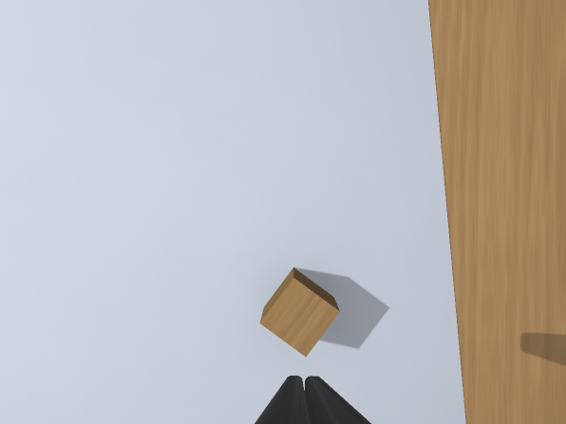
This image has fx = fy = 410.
So is the block near (299, 312) further from the camera than 490 mm, would you say? Write 1 for yes and 0 for no.
Answer:
0
Where along the depth axis is the point at (265, 271), counting from the camera? Roughly is fine. Answer in a sentence.
Answer:
I'd say 243 mm.
i need the depth for the point at (108, 53)
Roughly is fine. Tell me briefly.
Answer:
239 mm from the camera.
the depth at the point at (357, 1)? Roughly is fine. Tell me briefly.
Answer:
Depth: 234 mm.
Tell me how far into the scene the point at (426, 174) sits, measured from the camera. Roughly is fine. Answer in a sentence.
Answer:
I'd say 238 mm.
How far is the point at (308, 139) from me, looking through this camera? Roughly is fine. Answer in a sentence.
Answer:
The depth is 239 mm.
If I drew a straight line from the point at (426, 174) to the block near (299, 312), how long would it be? Roughly is fine. Answer in a sentence.
Answer:
I'd say 109 mm.
